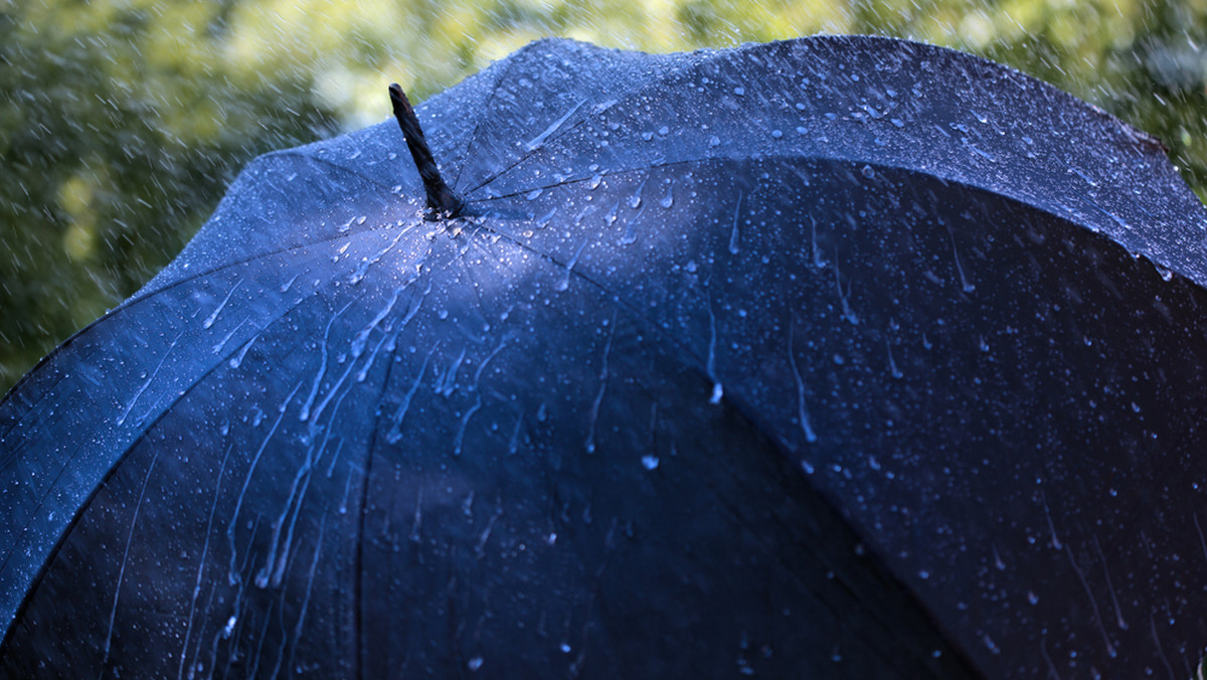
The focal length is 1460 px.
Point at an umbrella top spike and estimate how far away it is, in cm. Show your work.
Position in the image: (424, 160)
Endpoints: (391, 83), (451, 217)
Apparent size = √((451 − 391)² + (217 − 83)²) = 147 px
True size ≈ 7.0 cm
Distance from the camera = focal length × true size / apparent size = 1460 × 7.0 / 147 = 69.5 cm
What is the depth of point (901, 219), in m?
0.685
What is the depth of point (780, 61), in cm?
76.8
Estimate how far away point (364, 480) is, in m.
0.665
